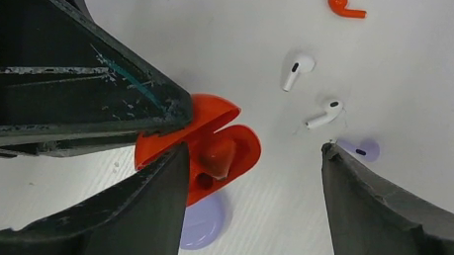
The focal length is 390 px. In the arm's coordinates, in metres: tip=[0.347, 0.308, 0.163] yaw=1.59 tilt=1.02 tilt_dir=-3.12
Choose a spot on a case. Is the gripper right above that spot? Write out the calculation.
Case: at (240, 148)
Going straight down, the gripper lands at: (255, 150)
Error right in the image: about -0.006 m
Error up in the image: about 0.001 m
Image right, in the arm's axes = (cos(yaw), sin(yaw)) = (cos(1.59), sin(1.59)) = (-0.019, 1.000)
Image up, in the arm's axes = (-sin(yaw), cos(yaw)) = (-1.000, -0.019)
Move = error right * image right + error up * image up = -0.006 * (-0.019, 1.000) + 0.001 * (-1.000, -0.019) = (-0.001, -0.006) m
New position = tip + move = (0.347, 0.308) + (-0.001, -0.006) = (0.346, 0.302) m
Length of the move = sqrt((-0.001)^2 + (-0.006)^2) = 0.006 m
Lined up (within 0.02 m)? 0.006 < 0.02, so yes
